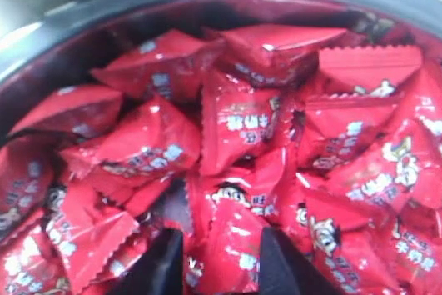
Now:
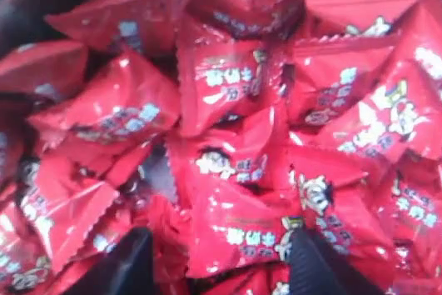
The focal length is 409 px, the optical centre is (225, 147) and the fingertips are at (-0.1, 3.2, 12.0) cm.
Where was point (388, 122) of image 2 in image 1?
[394, 175]
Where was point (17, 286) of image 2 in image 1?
out of view
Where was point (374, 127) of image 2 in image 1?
[381, 178]
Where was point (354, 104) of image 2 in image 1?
[360, 154]
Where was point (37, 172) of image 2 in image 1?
[62, 199]
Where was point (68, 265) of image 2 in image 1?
[86, 287]
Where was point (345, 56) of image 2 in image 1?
[353, 111]
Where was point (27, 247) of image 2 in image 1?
[50, 268]
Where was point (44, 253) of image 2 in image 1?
[64, 275]
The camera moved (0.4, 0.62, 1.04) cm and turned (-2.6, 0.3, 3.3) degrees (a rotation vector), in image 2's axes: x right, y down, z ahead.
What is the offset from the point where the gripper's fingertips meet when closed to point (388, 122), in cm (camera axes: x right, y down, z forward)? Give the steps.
Match in image 1: (394, 175)
Lens distortion: small
Corrected for the turn = (394, 175) rotated by (2.6, -0.3, -3.3) degrees = (392, 147)
Disparity in y = 147 - 122 = 25 px
Pixels from centre = 147 - 147 = 0 px
Depth = (focal length × move down - pixels from centre × move ahead) / disparity = (409 × 0.62 - 0 × 1.04) / 25 = (253.58 - 0) / 25 = 253.58 / 25 = 10.1 cm
Right of the camera = (x - centre x) × depth / focal length = (388 - 225) × 10.1 / 409 = 4.0 cm
Down from the camera = (y - centre y) × depth / focal length = (122 - 147) × 10.1 / 409 = -0.6 cm
Offset = (right, down, depth) - fingertips = (4.0, -0.6, 10.1) - (-0.1, 3.2, 12.0) = (4.1, -3.8, -1.9) cm
If I closed now, would that point be between the fingertips? no
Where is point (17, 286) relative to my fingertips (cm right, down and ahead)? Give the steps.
Match in image 1: out of view, so can't triangulate
Depth ≈ 12.6 cm
Right of the camera = (x - centre x) × depth / focal length = (17 - 225) × 12.6 / 409 = -6.4 cm
Down from the camera = (y - centre y) × depth / focal length = (286 - 147) × 12.6 / 409 = 4.3 cm
Offset = (right, down, depth) - fingertips = (-6.4, 4.3, 12.6) - (-0.1, 3.2, 12.0) = (-6.3, 1.1, 0.6) cm
If I closed now, would that point be between the fingertips? no
